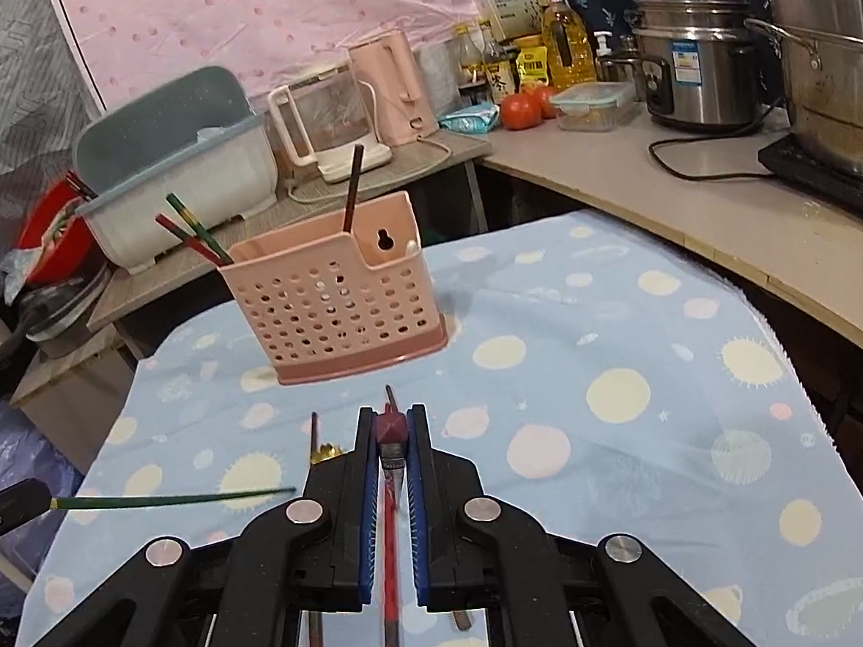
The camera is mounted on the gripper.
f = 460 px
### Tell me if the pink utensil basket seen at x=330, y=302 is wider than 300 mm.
no

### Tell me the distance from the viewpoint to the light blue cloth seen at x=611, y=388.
It's 331 mm away.

